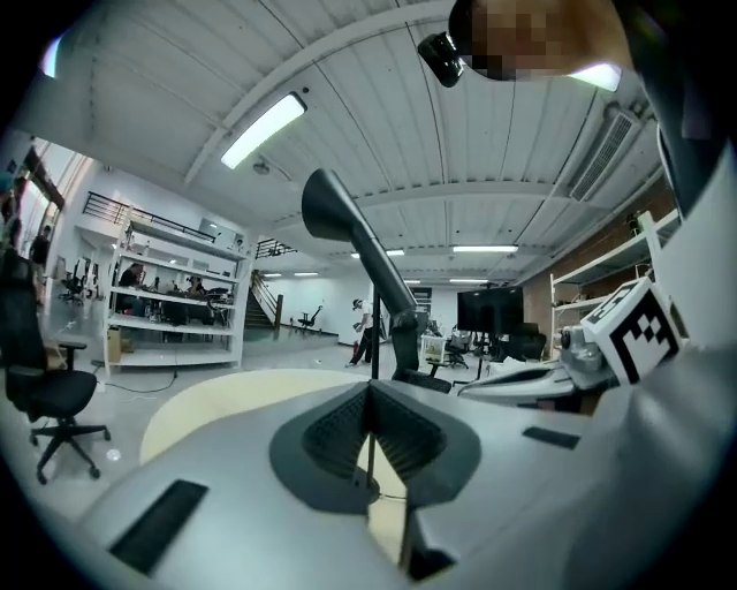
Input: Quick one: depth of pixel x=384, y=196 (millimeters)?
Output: 2394 mm, roughly.
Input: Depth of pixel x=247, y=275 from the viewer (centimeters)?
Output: 287 cm.
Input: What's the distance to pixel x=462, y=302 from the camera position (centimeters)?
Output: It's roughly 325 cm from the lens.
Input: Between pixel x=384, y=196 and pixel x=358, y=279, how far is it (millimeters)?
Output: It's about 3051 mm.
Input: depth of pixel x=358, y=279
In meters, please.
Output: The camera is 5.23 m from pixel x=358, y=279.
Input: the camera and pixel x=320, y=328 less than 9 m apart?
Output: yes
